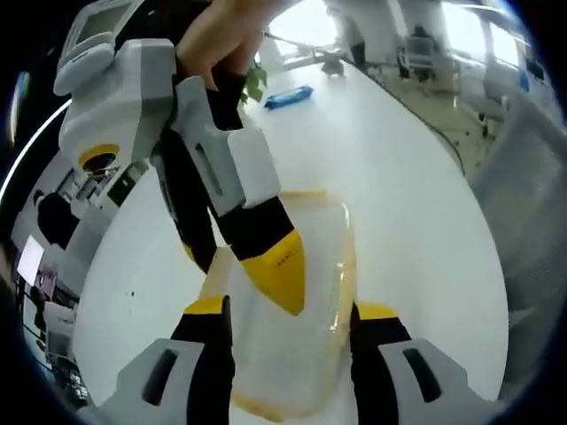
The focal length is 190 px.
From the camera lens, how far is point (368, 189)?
0.240m

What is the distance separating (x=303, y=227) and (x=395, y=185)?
14.1cm

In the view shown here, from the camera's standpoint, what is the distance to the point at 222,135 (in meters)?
0.065

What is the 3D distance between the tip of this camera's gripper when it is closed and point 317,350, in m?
0.084

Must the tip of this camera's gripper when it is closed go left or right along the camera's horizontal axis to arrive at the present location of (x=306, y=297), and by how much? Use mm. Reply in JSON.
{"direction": "right", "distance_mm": 21}

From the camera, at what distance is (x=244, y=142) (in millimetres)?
68

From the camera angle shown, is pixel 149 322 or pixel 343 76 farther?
pixel 343 76

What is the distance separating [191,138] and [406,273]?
0.672 feet

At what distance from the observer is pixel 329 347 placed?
0.138 meters

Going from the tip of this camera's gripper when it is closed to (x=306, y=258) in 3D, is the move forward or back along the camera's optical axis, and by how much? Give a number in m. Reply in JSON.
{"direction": "forward", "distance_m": 0.083}

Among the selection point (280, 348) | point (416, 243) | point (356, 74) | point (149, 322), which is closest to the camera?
point (280, 348)

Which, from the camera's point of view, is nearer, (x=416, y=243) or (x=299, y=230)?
(x=416, y=243)

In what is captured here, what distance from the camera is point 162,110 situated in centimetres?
5.8

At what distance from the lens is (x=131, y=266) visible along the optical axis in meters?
0.311

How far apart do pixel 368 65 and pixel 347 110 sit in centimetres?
336.0

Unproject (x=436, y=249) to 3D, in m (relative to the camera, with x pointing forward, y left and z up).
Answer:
(0.156, -0.161, -0.040)

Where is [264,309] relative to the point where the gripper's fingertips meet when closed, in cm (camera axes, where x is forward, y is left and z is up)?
(5.8, 2.4, -5.4)

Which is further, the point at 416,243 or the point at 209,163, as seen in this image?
the point at 416,243

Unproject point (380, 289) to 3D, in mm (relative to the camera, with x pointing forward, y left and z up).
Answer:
(158, -89, -75)

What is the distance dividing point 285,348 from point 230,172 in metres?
0.169

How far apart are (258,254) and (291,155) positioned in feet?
0.984

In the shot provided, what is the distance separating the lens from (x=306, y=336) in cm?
15.1

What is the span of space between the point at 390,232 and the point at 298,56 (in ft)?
11.022

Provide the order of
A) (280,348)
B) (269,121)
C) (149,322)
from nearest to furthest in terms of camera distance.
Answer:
1. (280,348)
2. (149,322)
3. (269,121)

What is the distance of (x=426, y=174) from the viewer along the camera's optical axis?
0.220 m

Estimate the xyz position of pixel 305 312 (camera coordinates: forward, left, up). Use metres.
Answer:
(0.168, -0.016, -0.099)

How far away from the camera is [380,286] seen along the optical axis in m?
0.159
